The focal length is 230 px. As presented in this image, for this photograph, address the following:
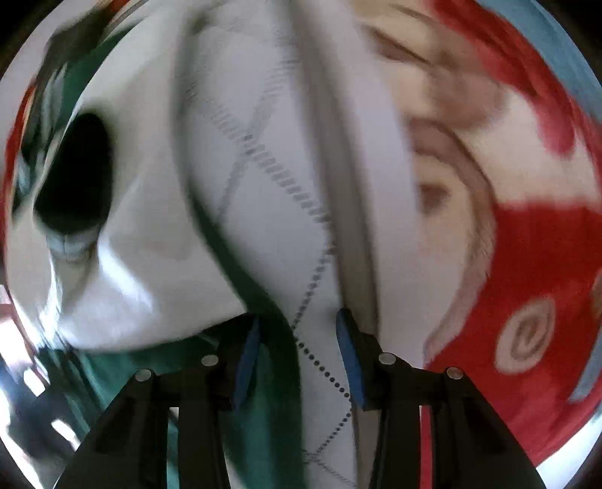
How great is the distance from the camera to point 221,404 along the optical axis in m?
0.058

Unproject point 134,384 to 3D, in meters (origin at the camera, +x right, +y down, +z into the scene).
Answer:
(-0.051, 0.042, 0.053)

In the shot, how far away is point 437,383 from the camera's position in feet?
0.186

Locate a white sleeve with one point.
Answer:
(143,263)

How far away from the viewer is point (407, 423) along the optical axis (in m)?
0.042

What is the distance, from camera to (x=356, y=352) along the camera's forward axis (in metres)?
0.077

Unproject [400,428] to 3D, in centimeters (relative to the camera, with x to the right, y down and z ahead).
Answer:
(2.7, 4.3, 4.0)

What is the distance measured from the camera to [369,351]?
7.8 centimetres

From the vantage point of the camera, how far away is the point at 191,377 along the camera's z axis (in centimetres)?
5.9

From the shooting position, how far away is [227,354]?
0.248 ft

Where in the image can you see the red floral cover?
(534,285)

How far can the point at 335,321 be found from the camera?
0.102 meters
